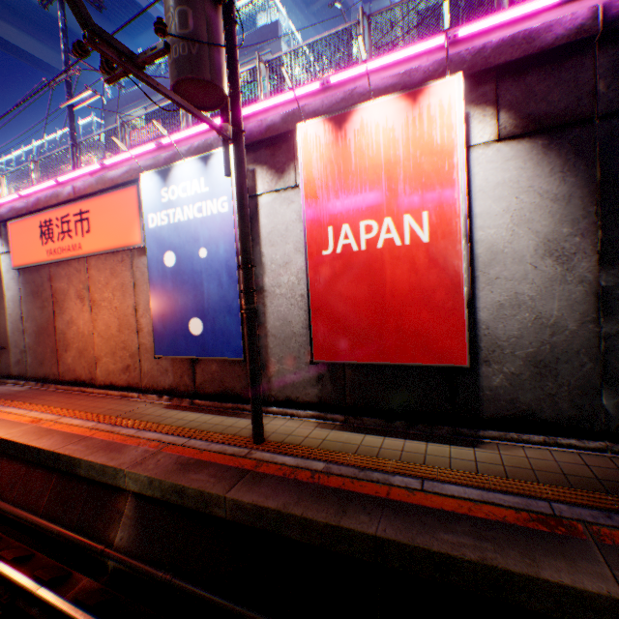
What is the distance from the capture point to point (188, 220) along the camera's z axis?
6840mm

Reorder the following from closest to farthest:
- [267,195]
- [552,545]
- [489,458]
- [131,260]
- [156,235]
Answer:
1. [552,545]
2. [489,458]
3. [267,195]
4. [156,235]
5. [131,260]

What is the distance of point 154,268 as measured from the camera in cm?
736

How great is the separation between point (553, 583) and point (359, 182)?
535cm

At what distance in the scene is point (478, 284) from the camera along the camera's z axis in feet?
17.1

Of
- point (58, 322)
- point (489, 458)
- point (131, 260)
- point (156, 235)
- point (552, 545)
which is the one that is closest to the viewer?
point (552, 545)

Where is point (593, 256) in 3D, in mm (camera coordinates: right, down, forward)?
(4192, -778, 4570)

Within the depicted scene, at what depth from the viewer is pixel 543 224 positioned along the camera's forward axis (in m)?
4.79

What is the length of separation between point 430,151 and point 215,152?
4256 millimetres

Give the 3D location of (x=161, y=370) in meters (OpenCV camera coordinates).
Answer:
(-4.04, 1.67, 8.42)

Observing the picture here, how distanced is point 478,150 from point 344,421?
5375mm

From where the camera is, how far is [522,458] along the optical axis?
4.51 meters

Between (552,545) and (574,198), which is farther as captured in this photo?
(574,198)

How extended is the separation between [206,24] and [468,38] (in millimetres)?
4351

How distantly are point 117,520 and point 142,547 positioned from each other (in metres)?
0.71

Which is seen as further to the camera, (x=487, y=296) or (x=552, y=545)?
(x=487, y=296)

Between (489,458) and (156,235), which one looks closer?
(489,458)

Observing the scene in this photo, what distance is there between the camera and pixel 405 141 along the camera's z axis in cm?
490

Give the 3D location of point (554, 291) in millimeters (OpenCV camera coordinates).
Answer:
(3788, -276, 4781)

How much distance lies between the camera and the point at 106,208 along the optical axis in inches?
343

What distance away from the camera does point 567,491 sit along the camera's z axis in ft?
12.2

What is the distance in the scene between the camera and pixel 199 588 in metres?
3.83

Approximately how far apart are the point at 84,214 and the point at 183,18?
7129 millimetres
